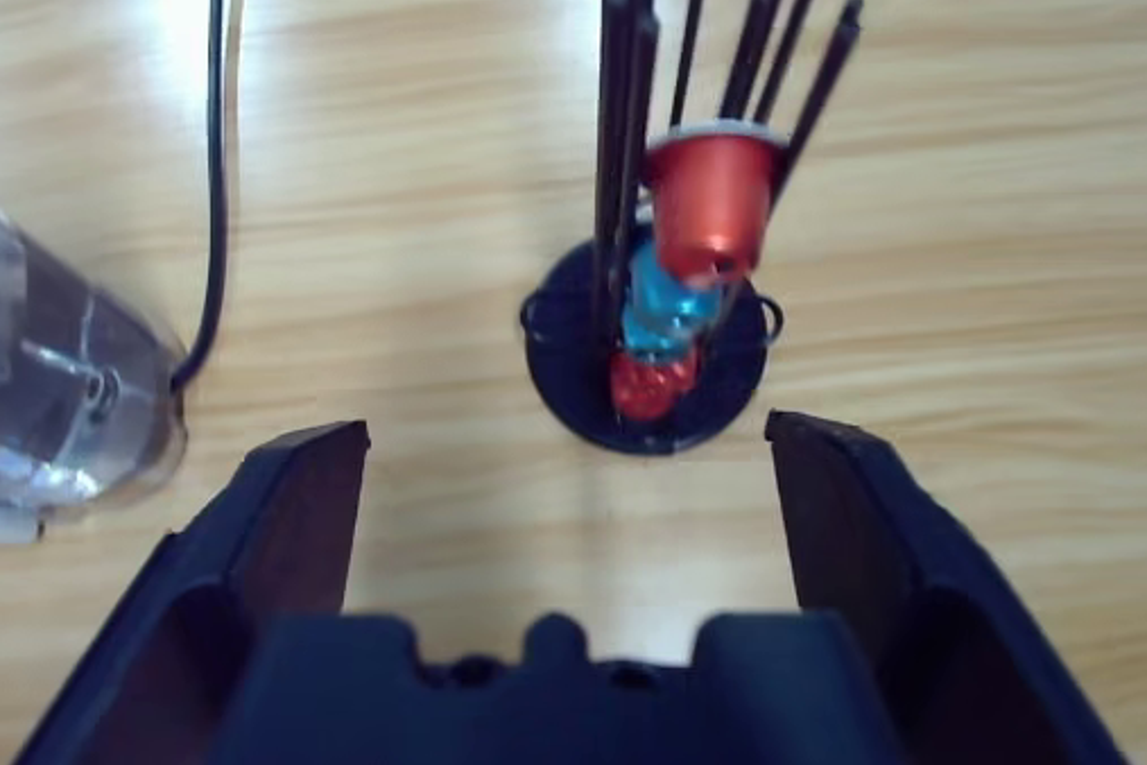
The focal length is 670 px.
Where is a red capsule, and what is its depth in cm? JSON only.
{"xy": [711, 175], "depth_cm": 15.0}
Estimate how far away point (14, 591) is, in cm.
29.7
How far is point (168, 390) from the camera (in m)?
0.299
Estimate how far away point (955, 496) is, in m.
0.294
